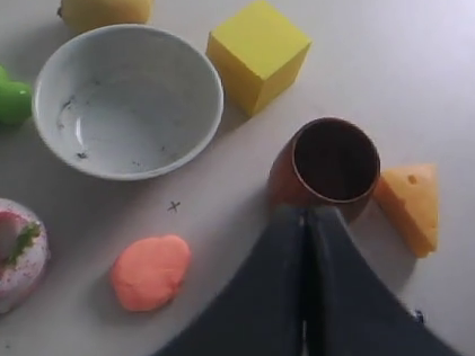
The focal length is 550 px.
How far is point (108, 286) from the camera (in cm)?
38.0
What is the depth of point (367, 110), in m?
0.51
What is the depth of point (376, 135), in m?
0.50
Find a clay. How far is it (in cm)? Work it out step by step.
Position in the image: (150, 270)
Endpoints: (140, 239), (164, 304)
Apparent size = sqrt((164 - 140)**2 + (304 - 239)**2) = 69 px
Real size ~ 4.7 cm
Depth = focal length * real size / apparent size = 550 * 4.7 / 69 = 37.5 cm
